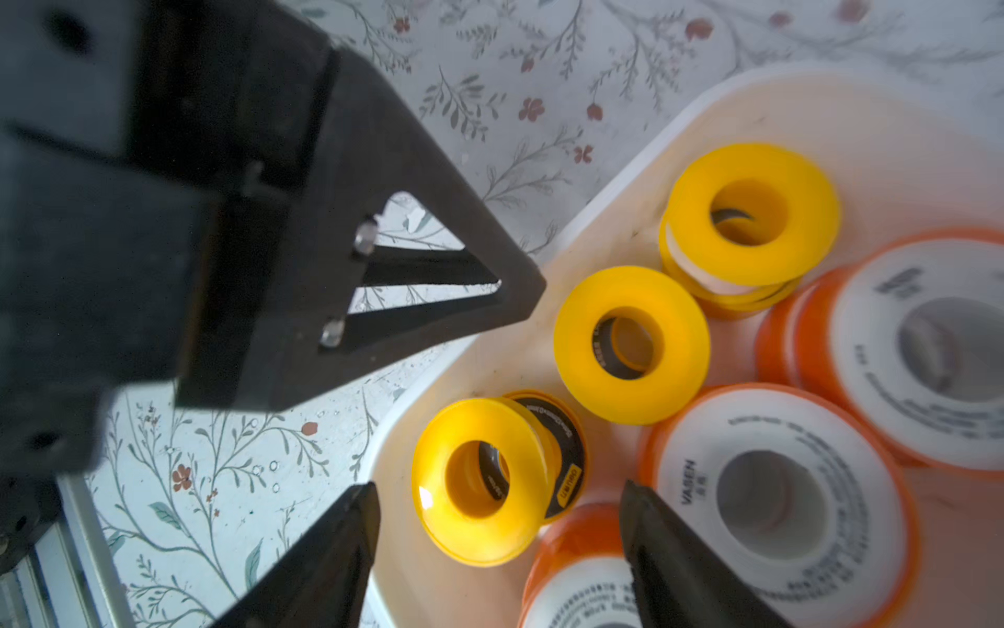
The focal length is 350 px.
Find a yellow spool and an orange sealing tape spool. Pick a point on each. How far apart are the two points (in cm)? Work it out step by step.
Yellow spool: pixel (636, 293), depth ≈ 14.1 cm
Orange sealing tape spool: pixel (786, 485), depth ≈ 13.0 cm
Difference in the image plane ≈ 8.4 cm
Depth difference = 14.1 − 13.0 = 1.1 cm
Total distance = √(difference in the image plane² + depth difference²) = √(8.4² + 1.1²) = 8.5 cm
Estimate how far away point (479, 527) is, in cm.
12.8
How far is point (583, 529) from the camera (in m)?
0.141
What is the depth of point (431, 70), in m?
0.250
